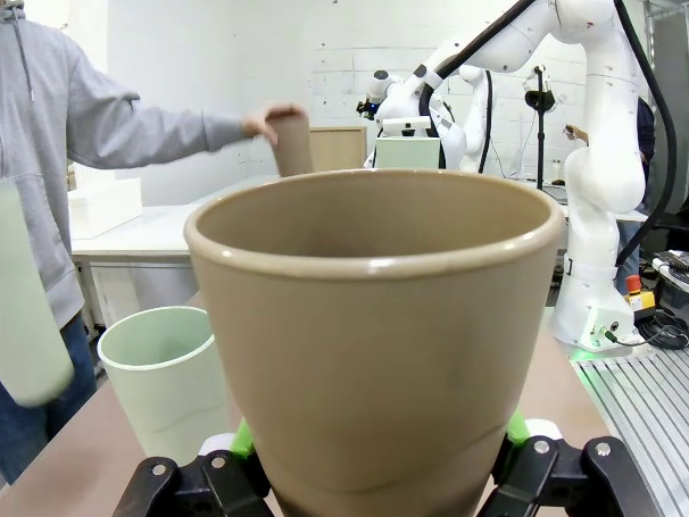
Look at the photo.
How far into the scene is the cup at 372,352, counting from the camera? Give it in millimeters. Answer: about 60 mm
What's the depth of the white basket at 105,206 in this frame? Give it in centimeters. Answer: about 126 cm
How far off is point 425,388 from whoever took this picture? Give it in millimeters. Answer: about 64 mm
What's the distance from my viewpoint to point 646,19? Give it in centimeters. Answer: about 260 cm
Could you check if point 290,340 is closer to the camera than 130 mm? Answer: yep
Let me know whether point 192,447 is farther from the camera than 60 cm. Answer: nope
